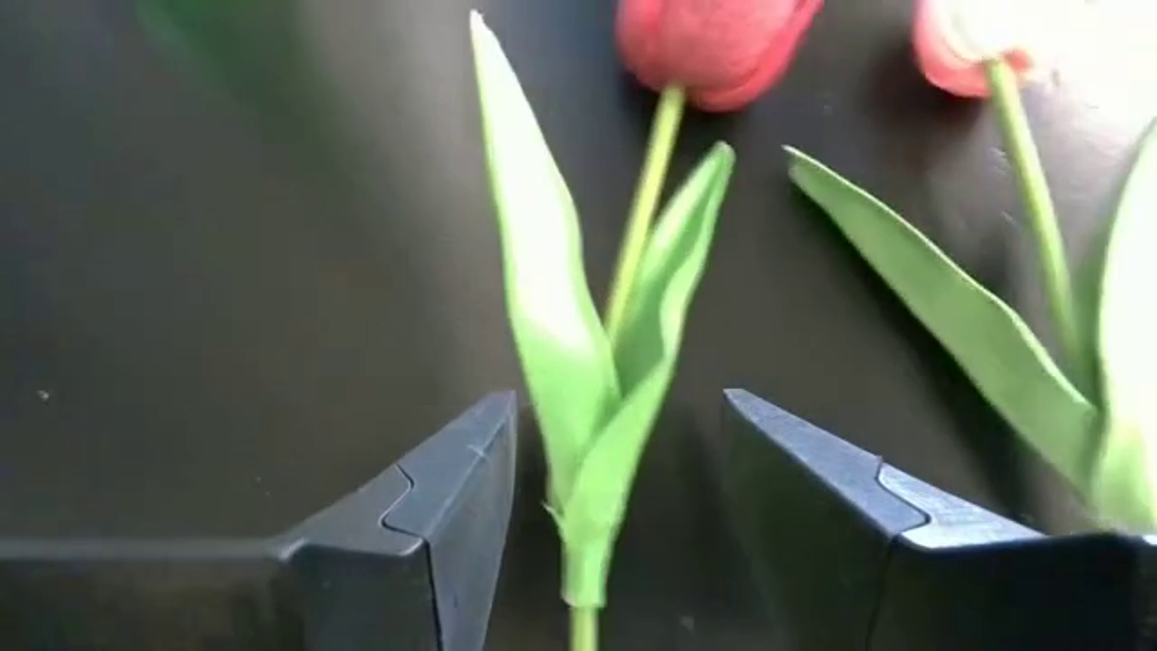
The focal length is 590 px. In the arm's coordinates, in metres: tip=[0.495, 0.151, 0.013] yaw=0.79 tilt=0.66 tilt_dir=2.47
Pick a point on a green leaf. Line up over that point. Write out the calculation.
Green leaf: pixel (978, 328)
Where the gripper would land: (631, 420)
Offset right in the image ≈ 0.069 m
Offset up in the image ≈ 0.018 m
Image right, in the arm's axes = (cos(yaw), sin(yaw)) = (cos(0.79), sin(0.79)) = (0.704, 0.710)
Image up, in the arm's axes = (-sin(yaw), cos(yaw)) = (-0.710, 0.704)
Move = offset right · image right + offset up · image up = 0.069 · (0.704, 0.710) + 0.018 · (-0.710, 0.704) = (0.036, 0.062) m
Goal = tip + move = (0.495, 0.151) + (0.036, 0.062) = (0.531, 0.213) m
Distance to move = √(0.036² + 0.062²) = 0.072 m
Lined up before moving (within 0.02 m)? 0.072 ≥ 0.02, so no
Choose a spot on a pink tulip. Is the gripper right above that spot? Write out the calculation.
Pink tulip: pixel (713, 46)
Where the gripper would land: (631, 420)
Offset right in the image ≈ 0.019 m
Offset up in the image ≈ 0.075 m
Image right, in the arm's axes = (cos(yaw), sin(yaw)) = (cos(0.79), sin(0.79)) = (0.704, 0.710)
Image up, in the arm's axes = (-sin(yaw), cos(yaw)) = (-0.710, 0.704)
Move = offset right · image right + offset up · image up = 0.019 · (0.704, 0.710) + 0.075 · (-0.710, 0.704) = (-0.040, 0.066) m
Goal = tip + move = (0.495, 0.151) + (-0.040, 0.066) = (0.455, 0.217) m
Distance to move = √((-0.040)² + 0.066²) = 0.077 m
Lined up (within 0.02 m)? 0.077 ≥ 0.02, so no
